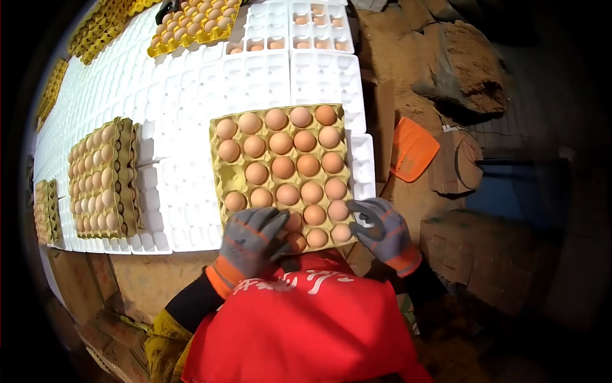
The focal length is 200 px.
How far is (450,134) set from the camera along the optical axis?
1395 mm

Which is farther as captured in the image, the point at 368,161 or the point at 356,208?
the point at 368,161

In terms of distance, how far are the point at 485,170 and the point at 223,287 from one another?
2.11 m

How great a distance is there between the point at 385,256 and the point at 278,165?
253mm

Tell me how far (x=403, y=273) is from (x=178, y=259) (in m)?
1.50

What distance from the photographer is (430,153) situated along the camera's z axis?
4.794ft

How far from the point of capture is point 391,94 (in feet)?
3.05

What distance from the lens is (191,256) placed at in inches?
46.13

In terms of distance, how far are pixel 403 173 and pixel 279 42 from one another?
4.524ft

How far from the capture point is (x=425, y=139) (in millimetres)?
1391

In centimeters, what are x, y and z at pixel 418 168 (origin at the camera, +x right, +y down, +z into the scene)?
(78.3, -23.8, 152.3)

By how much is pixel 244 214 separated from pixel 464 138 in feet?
5.68

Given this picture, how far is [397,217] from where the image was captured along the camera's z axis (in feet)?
1.02

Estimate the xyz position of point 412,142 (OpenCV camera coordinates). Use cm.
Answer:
(69.0, -43.2, 142.8)

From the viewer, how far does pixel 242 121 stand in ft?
1.08

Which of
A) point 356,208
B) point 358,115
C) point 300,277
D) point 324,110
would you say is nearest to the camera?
point 300,277

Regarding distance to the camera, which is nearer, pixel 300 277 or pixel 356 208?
pixel 300 277

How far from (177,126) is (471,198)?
101.85 inches

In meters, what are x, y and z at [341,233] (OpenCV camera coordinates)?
(0.033, 0.076, 0.406)

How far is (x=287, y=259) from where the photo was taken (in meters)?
0.36

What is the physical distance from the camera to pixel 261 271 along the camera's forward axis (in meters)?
0.28

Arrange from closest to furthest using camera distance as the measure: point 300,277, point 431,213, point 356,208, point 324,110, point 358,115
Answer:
point 300,277, point 356,208, point 324,110, point 358,115, point 431,213
